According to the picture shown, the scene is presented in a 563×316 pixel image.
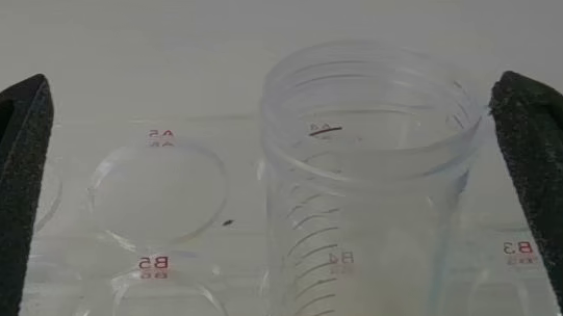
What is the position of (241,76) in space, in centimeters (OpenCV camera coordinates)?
(-1.8, -3.5, 28.9)

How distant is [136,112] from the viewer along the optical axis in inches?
10.72

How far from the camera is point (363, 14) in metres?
0.32

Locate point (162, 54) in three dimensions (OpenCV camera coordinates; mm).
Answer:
(-54, -47, 297)

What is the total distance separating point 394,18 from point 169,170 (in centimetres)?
13.7

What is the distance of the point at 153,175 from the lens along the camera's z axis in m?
0.25

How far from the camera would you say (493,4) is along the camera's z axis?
330 millimetres

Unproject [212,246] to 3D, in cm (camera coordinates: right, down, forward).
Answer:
(-2.4, 3.0, 22.9)

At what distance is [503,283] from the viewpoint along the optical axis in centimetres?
22.2

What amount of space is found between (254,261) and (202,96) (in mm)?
85

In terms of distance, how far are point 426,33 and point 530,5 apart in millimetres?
58

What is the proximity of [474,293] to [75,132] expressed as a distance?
0.520ft

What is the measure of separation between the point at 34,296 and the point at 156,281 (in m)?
0.04

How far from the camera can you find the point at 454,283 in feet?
0.73

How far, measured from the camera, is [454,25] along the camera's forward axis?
31.7 centimetres

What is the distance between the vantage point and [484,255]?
23.0 cm

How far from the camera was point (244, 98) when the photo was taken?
0.28m

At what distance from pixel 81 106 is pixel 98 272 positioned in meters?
0.08
